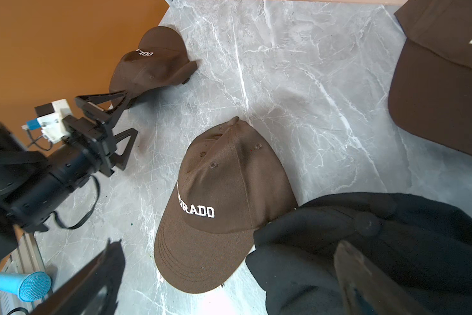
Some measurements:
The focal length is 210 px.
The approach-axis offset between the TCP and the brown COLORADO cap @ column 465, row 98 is 14.2 cm.
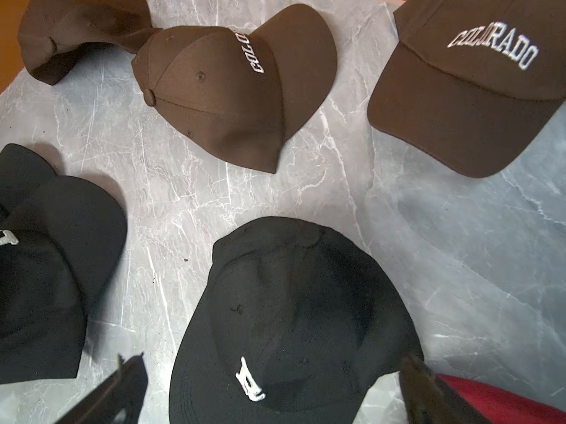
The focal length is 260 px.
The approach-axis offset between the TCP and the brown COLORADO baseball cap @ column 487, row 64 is 20.5 cm.
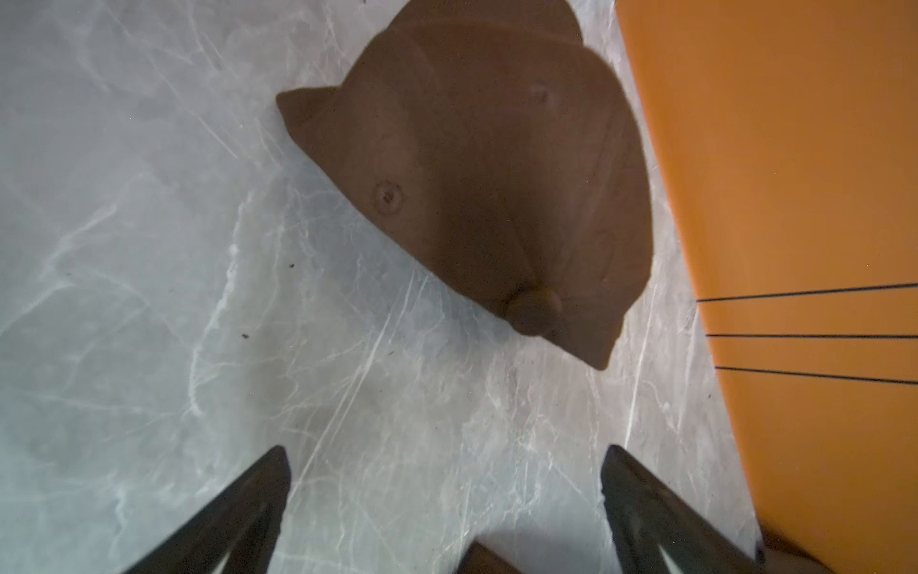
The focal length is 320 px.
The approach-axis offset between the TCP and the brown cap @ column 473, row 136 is 3.5 cm.
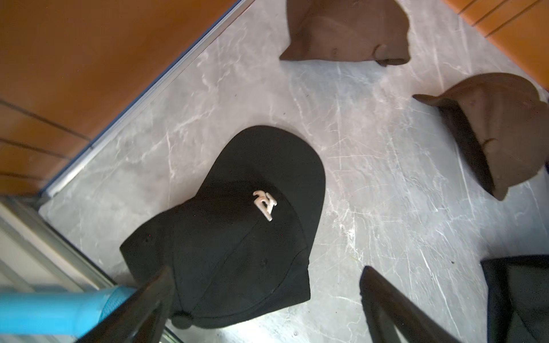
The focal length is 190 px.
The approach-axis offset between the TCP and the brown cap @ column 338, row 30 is 22.0 cm.
